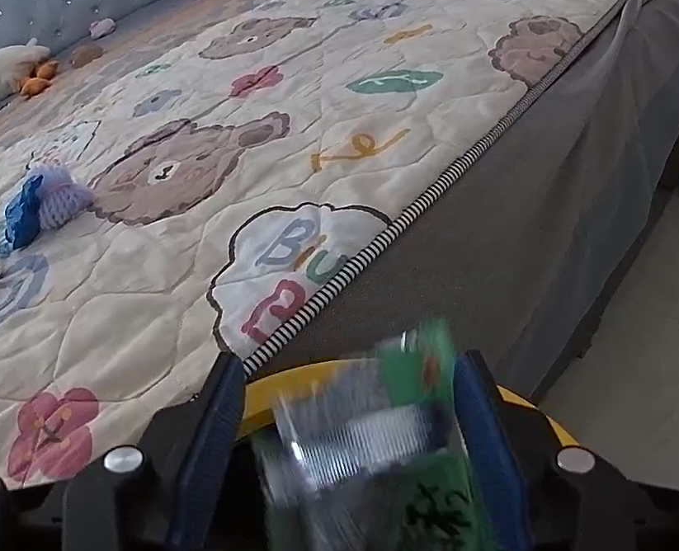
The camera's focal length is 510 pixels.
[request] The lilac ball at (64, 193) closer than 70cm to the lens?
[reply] Yes
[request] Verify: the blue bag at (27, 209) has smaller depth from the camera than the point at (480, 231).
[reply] No
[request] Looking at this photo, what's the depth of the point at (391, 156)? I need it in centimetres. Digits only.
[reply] 39.6
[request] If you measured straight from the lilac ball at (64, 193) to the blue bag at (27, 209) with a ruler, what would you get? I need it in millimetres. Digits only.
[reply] 46
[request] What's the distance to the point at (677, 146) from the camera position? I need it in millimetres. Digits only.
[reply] 949
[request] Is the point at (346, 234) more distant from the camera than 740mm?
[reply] No
